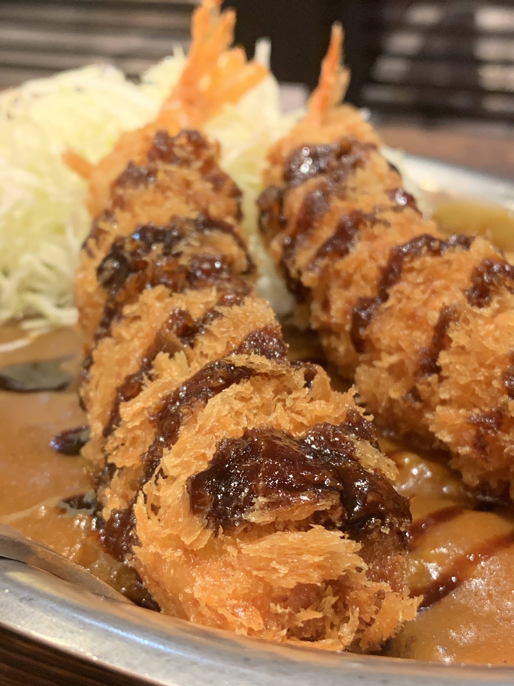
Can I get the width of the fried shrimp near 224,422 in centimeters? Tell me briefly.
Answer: Around 3.8 centimeters across.
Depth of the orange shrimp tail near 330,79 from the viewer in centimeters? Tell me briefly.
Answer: 22.6 centimeters, roughly.
